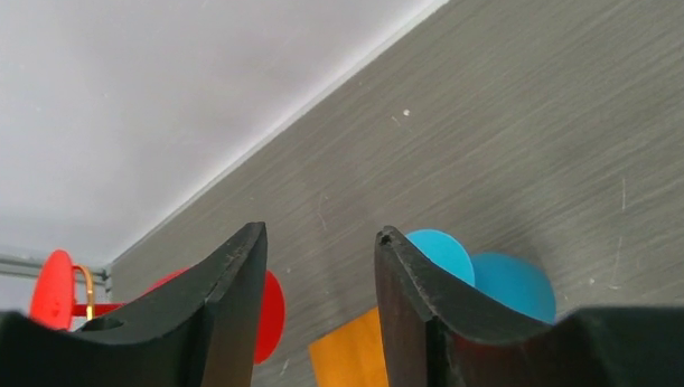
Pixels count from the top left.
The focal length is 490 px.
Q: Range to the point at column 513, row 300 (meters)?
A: Approximately 0.382m.
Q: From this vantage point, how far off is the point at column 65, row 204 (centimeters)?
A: Approximately 79.3cm.
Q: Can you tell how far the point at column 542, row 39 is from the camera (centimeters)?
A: Approximately 50.9cm.
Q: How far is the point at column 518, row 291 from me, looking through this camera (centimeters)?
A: Approximately 39.0cm.
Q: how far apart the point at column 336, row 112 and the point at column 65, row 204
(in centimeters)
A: Approximately 48.8cm.
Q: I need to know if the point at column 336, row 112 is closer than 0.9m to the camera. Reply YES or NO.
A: YES.
